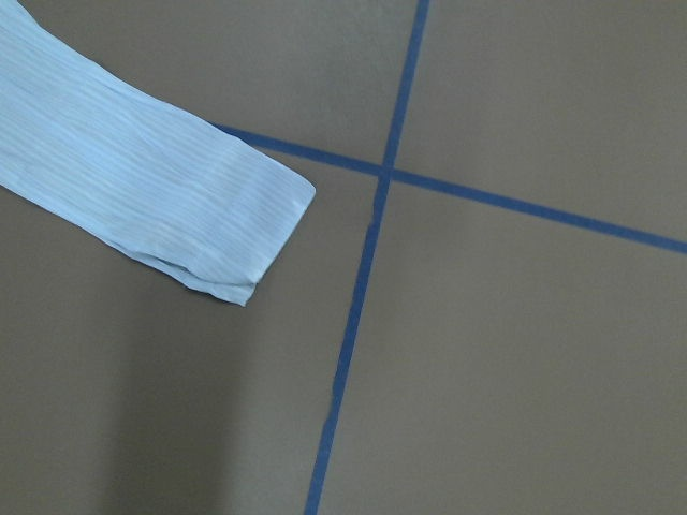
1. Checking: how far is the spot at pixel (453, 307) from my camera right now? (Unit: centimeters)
40.5 centimeters.
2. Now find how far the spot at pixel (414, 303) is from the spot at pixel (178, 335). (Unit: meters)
0.187 meters.
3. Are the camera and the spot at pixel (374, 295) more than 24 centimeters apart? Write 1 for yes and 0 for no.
1
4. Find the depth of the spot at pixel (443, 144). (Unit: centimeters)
41.7 centimeters.
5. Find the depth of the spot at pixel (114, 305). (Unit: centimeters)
38.1 centimeters.
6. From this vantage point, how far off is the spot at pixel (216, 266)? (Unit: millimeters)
386 millimeters.
